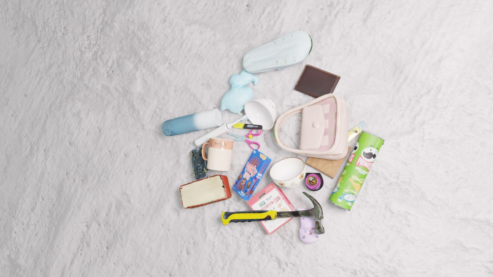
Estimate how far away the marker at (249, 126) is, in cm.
120.0
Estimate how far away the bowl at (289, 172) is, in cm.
110.9
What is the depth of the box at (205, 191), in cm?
120.6
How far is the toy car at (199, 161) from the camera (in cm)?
125.2
